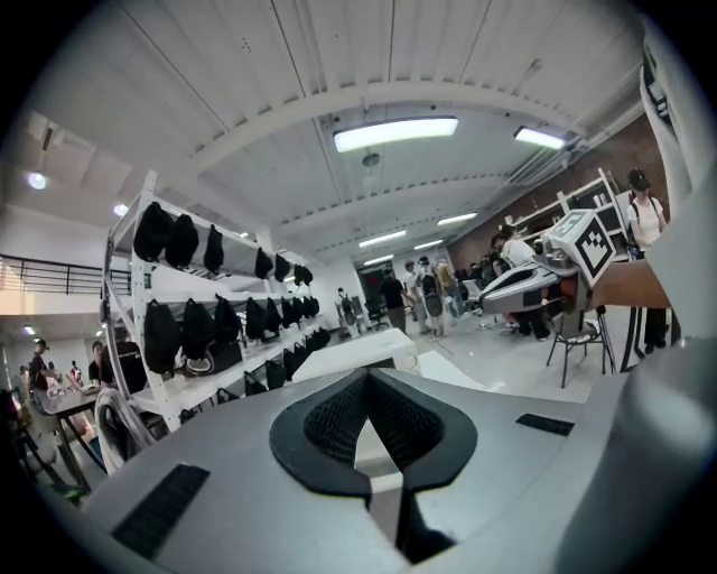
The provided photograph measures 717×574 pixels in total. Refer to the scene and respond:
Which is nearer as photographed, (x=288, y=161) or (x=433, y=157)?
(x=288, y=161)

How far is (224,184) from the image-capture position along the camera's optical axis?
5.118 feet

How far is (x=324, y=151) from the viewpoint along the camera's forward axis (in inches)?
66.54

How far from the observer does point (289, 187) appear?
6.946ft

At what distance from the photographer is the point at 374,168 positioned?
2242 mm

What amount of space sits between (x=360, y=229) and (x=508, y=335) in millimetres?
3929

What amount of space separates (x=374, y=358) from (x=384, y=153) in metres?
2.489

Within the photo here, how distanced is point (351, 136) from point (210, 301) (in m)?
1.632

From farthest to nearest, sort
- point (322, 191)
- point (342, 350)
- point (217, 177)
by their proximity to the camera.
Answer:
point (322, 191) > point (217, 177) > point (342, 350)

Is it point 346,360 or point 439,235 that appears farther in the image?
point 439,235

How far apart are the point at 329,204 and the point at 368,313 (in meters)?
3.529

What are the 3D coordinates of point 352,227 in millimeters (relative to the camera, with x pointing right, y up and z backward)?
(-259, 1438, -4041)

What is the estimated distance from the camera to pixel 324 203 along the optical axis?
9.176 ft

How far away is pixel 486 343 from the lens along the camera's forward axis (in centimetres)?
225.8

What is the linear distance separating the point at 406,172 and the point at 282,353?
9.985 ft

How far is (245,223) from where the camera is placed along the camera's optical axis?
7.028ft

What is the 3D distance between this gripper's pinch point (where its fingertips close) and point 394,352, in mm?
465

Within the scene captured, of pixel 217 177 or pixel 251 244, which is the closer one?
pixel 251 244

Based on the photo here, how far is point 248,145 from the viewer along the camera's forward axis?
4.030 feet

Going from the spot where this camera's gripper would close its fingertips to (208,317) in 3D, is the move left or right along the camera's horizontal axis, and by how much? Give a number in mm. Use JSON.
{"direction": "left", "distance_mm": 690}

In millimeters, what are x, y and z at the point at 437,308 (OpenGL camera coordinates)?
(1472, -463, -3187)

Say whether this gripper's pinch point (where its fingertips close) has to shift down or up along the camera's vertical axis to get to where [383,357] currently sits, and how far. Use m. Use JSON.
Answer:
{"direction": "down", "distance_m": 0.181}

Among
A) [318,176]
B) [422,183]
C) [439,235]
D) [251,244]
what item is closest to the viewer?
[251,244]

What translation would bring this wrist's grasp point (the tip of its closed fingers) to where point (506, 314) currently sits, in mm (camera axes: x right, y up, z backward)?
(184, 15, -76)

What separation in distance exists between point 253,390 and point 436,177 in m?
3.881

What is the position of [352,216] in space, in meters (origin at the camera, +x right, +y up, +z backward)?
(-0.227, 1.476, -3.502)

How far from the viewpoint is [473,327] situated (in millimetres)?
3095
